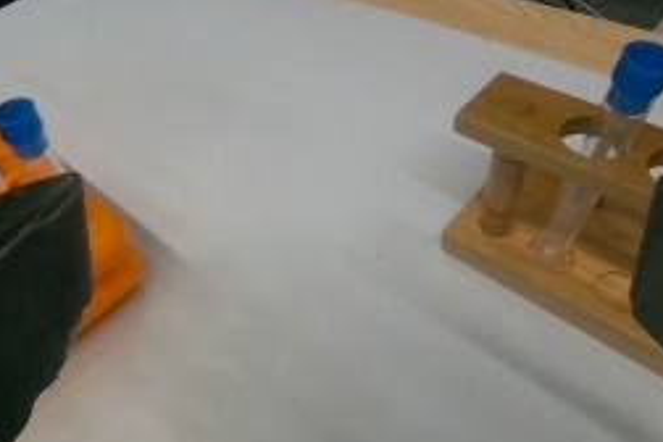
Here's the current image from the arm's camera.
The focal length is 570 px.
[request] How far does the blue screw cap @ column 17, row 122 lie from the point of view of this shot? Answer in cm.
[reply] I'd say 20.3 cm.
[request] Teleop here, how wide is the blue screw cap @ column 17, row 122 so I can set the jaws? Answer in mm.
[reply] Best guess: 14 mm.
